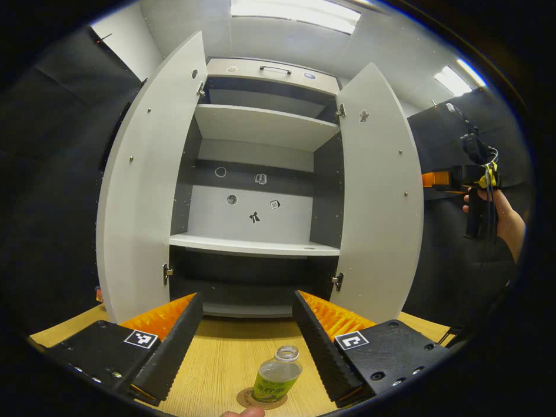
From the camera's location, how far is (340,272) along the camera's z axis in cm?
44.6

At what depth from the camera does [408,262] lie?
0.253 metres

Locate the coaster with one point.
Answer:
(251, 400)

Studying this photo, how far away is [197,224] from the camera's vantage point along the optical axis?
0.655 m

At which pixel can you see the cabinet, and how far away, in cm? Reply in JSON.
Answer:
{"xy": [257, 192], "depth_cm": 70.6}

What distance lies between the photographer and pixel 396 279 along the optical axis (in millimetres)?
268

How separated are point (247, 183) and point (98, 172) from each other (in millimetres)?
752

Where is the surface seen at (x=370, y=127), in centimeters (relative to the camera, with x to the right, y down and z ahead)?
(23.1, -21.7, 37.5)

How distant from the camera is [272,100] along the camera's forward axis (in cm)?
60.1

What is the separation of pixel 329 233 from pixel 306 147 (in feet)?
1.289

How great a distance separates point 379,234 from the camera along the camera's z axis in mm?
341

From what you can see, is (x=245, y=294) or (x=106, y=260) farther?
(x=245, y=294)

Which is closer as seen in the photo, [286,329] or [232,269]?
[286,329]

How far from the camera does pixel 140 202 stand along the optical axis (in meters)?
0.225

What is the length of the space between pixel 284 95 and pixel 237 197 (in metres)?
0.473

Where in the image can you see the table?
(219, 362)

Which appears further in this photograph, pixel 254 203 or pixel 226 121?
pixel 254 203

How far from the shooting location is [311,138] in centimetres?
64.0

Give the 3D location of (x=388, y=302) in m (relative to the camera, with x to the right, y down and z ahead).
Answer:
(0.215, 0.193, 0.264)

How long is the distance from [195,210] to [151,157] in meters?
0.441
